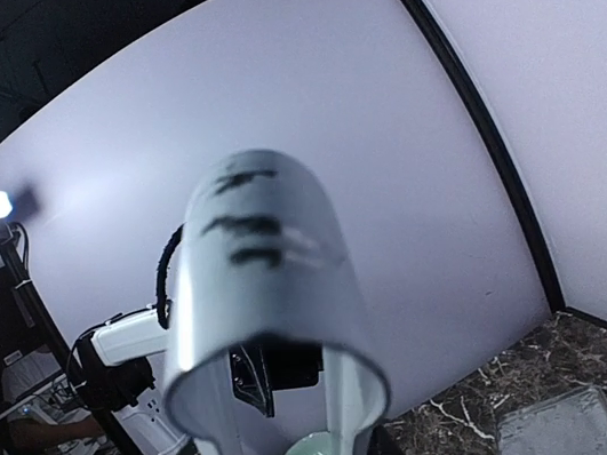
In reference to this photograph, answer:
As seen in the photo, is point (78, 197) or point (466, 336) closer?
point (78, 197)

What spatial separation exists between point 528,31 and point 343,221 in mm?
475

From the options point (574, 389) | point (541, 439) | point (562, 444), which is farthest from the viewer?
point (574, 389)

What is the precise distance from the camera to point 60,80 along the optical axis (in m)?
3.010

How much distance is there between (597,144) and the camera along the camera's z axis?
0.471 meters

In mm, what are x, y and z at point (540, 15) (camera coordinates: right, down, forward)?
(348, -311, 445)

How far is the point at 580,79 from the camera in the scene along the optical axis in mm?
442

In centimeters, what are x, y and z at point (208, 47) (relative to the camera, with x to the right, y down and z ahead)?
(-18.7, -36.1, 71.3)

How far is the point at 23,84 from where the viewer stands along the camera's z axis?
2746mm

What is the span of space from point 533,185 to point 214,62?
0.680 m

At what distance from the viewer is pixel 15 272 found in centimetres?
69.8

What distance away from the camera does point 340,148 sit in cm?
73.6

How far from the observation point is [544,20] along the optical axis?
442 mm

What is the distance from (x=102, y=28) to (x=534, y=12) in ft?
11.555

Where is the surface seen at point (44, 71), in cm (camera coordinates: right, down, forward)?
(-233.2, -144.1, 282.0)

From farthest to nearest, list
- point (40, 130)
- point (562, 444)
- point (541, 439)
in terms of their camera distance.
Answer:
point (40, 130) → point (541, 439) → point (562, 444)

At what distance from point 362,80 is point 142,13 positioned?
3.180m

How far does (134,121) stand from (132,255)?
26.8 cm

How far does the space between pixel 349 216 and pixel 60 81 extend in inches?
139.89

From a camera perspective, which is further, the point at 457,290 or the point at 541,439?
the point at 457,290

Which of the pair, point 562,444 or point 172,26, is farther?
point 172,26

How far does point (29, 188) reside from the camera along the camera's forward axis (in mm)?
708

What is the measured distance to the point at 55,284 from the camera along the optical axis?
72.3cm
